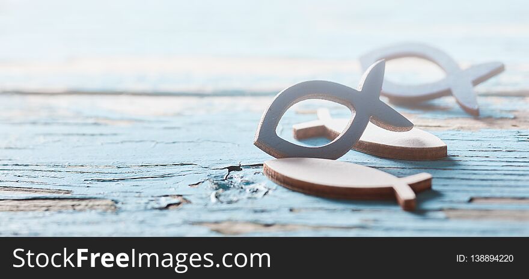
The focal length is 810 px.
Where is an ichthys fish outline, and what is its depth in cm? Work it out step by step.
Position in the image: (338, 95)
Edge pixels: (256, 134), (387, 104)
Span in pixels = √((387 − 256)² + (134 − 104)²) = 134 px
Actual span ≈ 3.3 cm
Depth = focal length × actual span / span in pixels = 810 × 3.3 / 134 = 19.9 cm
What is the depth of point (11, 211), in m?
0.175
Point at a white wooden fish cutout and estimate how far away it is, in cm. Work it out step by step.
Position in the image: (345, 180)
Edge pixels: (263, 170), (429, 188)
Span in pixels = √((429 − 263)² + (188 − 170)²) = 167 px
Actual span ≈ 3.7 cm
Depth = focal length × actual span / span in pixels = 810 × 3.7 / 167 = 17.9 cm
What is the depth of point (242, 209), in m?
0.173
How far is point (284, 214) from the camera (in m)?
0.170
